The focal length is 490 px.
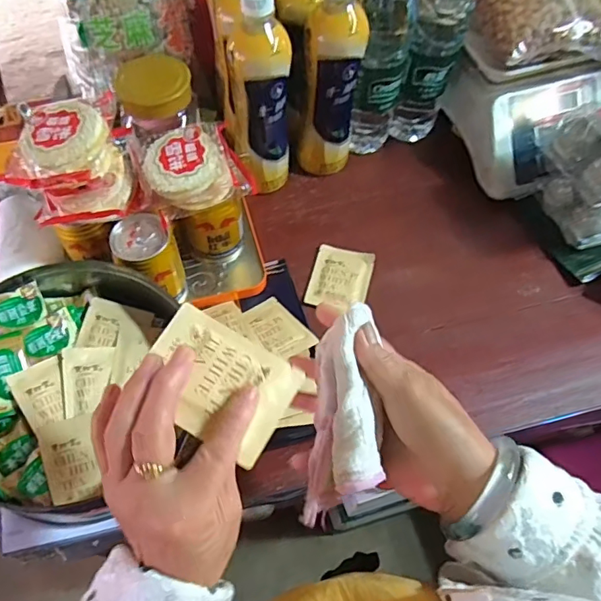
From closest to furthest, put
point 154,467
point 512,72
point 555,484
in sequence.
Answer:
point 154,467 < point 555,484 < point 512,72

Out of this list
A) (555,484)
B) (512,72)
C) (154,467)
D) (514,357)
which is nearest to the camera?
(154,467)

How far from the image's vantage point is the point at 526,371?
0.495m

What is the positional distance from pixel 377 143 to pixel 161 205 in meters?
0.311

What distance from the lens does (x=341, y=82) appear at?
531 millimetres

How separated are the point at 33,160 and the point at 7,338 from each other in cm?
15.1

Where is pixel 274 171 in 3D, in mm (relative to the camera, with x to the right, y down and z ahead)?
(-33, -143, 573)

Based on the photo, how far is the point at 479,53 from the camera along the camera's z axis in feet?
1.879

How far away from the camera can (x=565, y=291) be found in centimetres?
52.8

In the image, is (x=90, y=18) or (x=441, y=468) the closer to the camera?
(x=441, y=468)

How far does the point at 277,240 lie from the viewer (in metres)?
0.563

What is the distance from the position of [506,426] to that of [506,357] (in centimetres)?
7.2

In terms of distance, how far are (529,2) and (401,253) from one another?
0.857 ft

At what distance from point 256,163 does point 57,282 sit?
0.814ft

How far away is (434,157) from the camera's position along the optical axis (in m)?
0.636

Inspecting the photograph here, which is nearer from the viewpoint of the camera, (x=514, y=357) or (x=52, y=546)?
(x=52, y=546)

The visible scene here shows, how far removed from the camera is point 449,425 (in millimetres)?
283

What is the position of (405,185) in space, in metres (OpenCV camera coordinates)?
(0.120, -0.133, 0.617)

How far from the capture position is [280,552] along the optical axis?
1009 millimetres

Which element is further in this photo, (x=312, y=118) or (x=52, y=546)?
(x=312, y=118)

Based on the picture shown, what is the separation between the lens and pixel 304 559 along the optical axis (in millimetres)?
1000

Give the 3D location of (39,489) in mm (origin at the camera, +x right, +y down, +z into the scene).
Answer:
(-214, 155, 364)

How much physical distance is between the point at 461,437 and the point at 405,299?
0.871 ft
